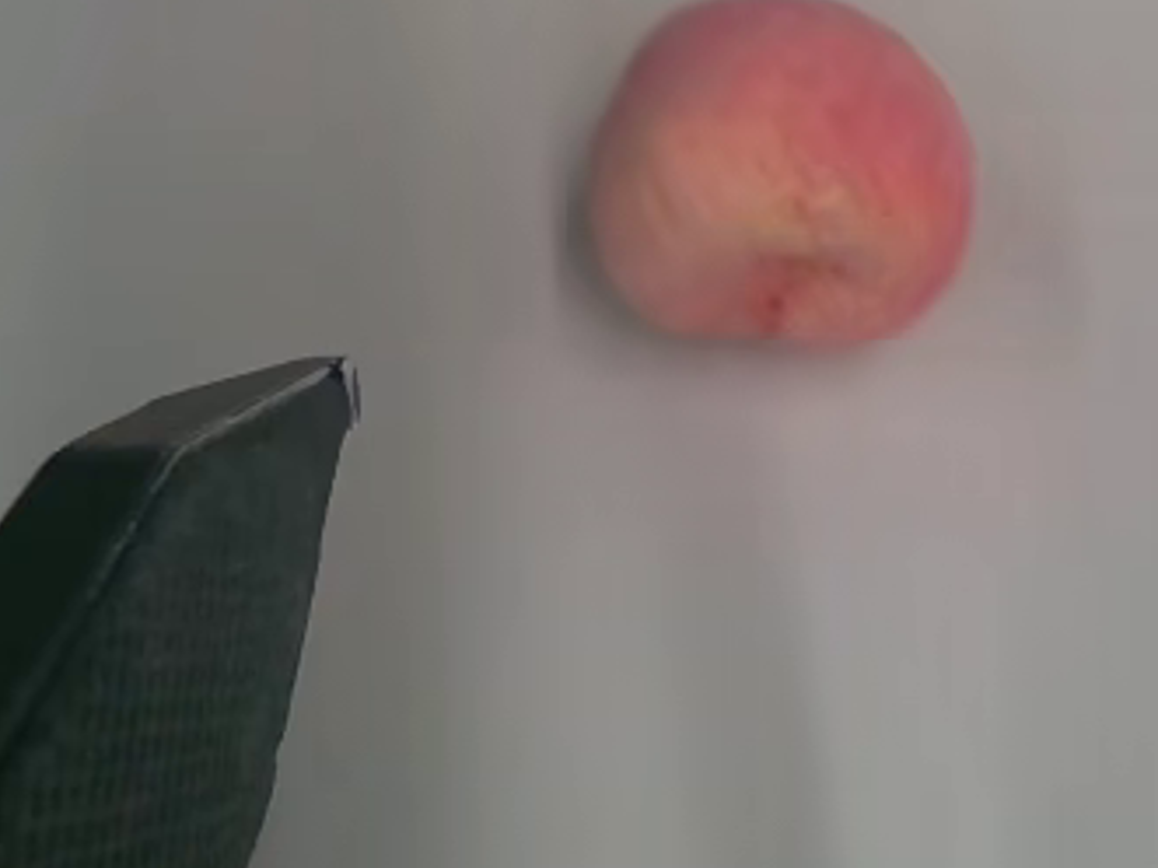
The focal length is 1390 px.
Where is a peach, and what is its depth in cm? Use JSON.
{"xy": [778, 169], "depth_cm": 20.1}
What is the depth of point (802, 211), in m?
0.199
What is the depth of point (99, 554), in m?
0.065
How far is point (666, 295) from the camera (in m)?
0.208
